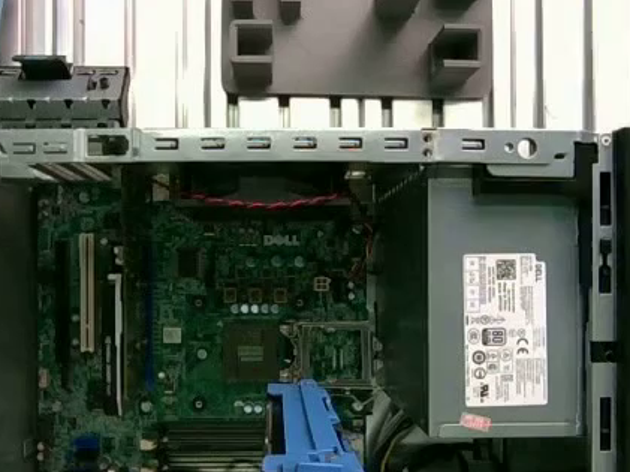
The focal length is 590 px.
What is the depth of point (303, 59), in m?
0.45
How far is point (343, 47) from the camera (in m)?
0.45
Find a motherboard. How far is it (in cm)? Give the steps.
Pixel: (178, 304)
Endpoints: (39, 356), (372, 354)
Size in pixels = sqrt((372 - 39)**2 + (356 - 354)**2) = 333 px
Physical size ~ 24.4 cm
Distance = focal length * physical size / size in pixels = 590 * 24.4 / 333 = 43.2 cm
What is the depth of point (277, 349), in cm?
43.9
